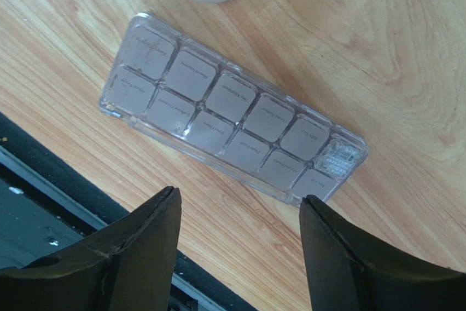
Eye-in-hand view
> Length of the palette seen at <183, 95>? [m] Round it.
approx. 0.13 m
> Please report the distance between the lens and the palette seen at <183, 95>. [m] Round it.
approx. 0.16 m
